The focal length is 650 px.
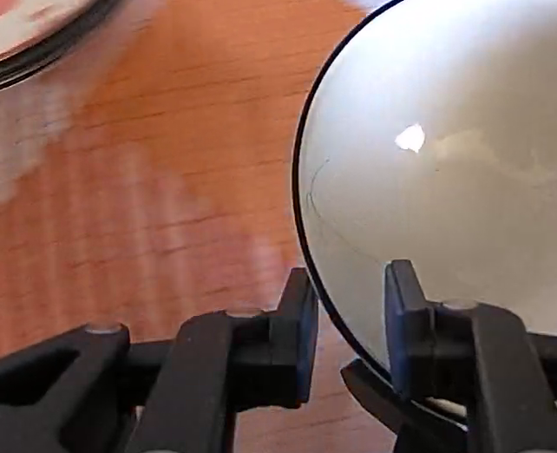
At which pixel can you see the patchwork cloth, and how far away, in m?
(200, 46), 0.293 m

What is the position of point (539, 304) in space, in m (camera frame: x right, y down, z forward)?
(0.072, 0.023, 0.171)

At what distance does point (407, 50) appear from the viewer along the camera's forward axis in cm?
16.3

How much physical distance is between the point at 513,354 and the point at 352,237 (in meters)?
0.08

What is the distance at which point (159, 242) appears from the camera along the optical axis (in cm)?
26.8

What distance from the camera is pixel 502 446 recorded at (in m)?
0.07

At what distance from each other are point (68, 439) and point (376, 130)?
0.389 feet

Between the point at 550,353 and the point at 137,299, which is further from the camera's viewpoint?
the point at 137,299

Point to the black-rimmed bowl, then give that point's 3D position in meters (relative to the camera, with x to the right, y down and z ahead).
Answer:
[513, 176], at (0.067, -0.013, 0.178)

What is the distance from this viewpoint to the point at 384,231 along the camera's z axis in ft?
0.56

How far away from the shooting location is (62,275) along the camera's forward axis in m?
0.26

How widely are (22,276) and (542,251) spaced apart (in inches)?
8.02

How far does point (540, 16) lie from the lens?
0.16 m

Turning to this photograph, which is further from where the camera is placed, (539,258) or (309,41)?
(309,41)

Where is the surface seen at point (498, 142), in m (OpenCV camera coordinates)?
(0.063, -0.023, 0.177)

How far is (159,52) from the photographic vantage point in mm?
291

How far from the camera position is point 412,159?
0.573 feet

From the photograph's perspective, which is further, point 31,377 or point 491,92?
point 491,92

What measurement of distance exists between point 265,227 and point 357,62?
12.3 cm
